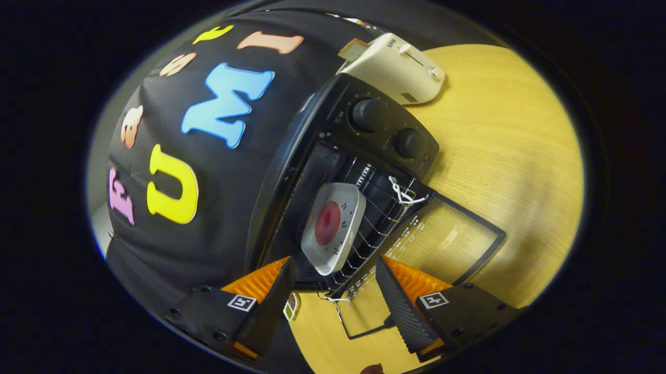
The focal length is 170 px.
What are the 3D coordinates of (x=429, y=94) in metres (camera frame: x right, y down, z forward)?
(0.161, -0.198, 0.216)

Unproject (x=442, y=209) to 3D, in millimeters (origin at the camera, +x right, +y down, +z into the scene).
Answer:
(129, 22, 182)

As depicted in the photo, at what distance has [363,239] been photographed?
23.6cm

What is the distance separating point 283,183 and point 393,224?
5.50 inches

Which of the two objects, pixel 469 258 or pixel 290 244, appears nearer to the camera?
pixel 469 258

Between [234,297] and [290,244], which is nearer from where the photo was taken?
[234,297]

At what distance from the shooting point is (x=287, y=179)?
0.145 m

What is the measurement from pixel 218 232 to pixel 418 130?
756mm

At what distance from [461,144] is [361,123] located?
0.160m

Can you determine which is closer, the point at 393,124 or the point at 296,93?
the point at 393,124

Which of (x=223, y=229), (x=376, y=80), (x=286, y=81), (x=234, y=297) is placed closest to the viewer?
(x=234, y=297)

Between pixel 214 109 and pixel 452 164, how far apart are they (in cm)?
72.9

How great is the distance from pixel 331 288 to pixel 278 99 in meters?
0.653

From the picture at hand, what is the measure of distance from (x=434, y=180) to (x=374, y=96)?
0.152m

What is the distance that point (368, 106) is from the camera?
125 millimetres

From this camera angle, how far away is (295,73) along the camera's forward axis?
0.478 metres

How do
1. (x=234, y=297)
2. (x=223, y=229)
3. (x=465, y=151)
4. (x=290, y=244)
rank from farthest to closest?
(x=223, y=229) > (x=290, y=244) > (x=465, y=151) > (x=234, y=297)

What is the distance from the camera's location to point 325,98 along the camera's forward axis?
4.90 inches

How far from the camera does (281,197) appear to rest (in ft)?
0.487

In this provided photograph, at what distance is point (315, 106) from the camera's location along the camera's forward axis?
128 mm

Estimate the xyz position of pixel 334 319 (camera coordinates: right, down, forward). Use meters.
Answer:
(-0.006, 0.300, 0.259)

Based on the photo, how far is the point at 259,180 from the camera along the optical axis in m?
0.570

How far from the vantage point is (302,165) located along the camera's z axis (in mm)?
147
